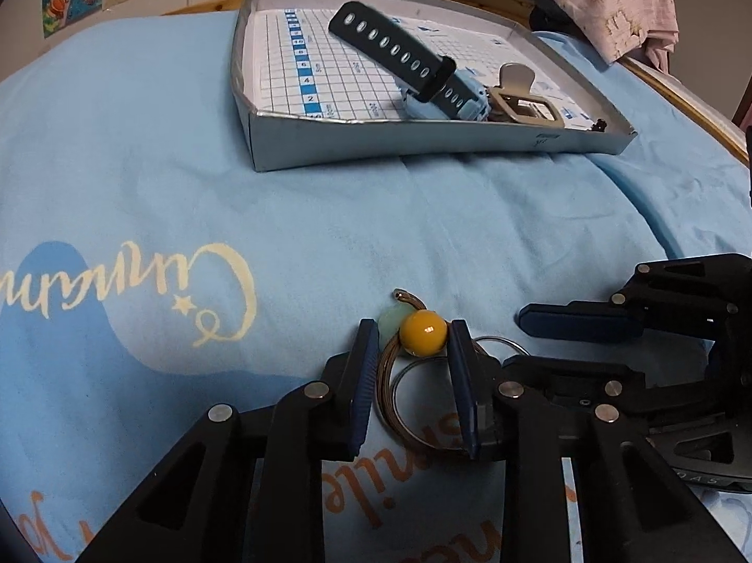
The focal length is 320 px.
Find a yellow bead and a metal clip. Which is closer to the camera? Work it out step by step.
Yellow bead: pixel (422, 326), depth: about 10.4 cm
Metal clip: pixel (522, 105), depth: about 20.1 cm
Comparison: 10.4 < 20.1
Closer: yellow bead
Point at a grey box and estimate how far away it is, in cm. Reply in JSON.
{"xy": [417, 143], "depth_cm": 16.1}
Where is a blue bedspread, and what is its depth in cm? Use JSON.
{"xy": [208, 176], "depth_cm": 12.1}
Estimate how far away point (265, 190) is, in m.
0.130
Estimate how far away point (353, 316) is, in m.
0.110
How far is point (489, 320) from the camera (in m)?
0.121
